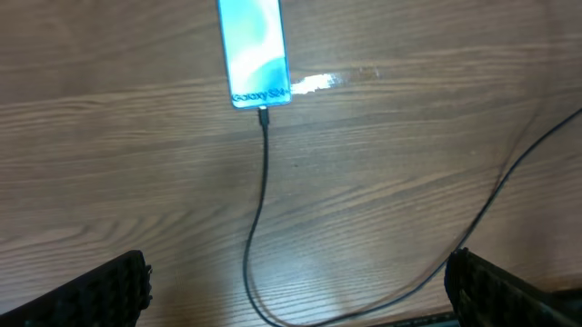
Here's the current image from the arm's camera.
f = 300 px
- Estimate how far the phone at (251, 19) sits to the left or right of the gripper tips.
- left 49 mm
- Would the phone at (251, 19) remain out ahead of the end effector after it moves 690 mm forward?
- no
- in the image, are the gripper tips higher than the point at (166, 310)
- yes
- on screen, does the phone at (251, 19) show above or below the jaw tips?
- above
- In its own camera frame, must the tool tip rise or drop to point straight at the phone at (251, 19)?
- up
